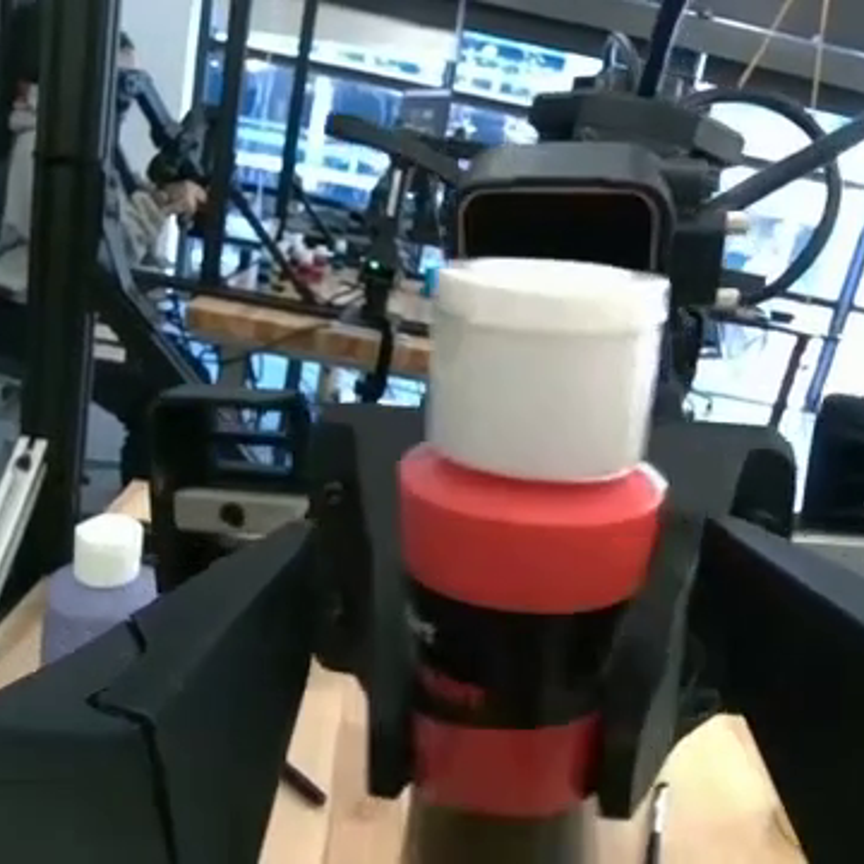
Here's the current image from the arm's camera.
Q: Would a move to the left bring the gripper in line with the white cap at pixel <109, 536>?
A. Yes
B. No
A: A
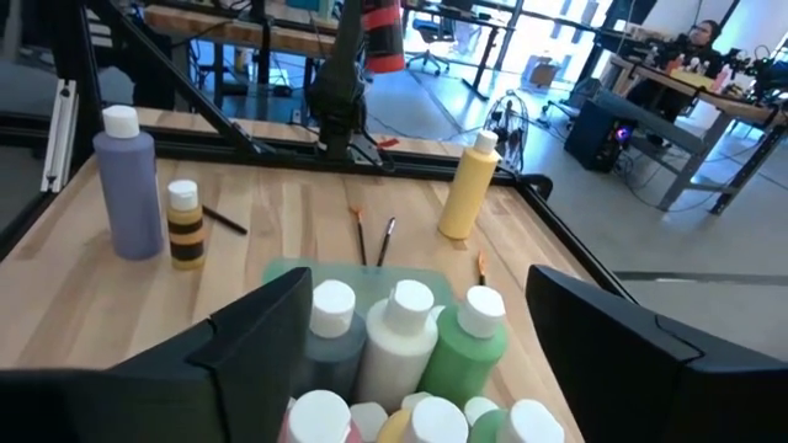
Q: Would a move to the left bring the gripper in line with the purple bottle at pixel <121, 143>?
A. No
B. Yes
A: B
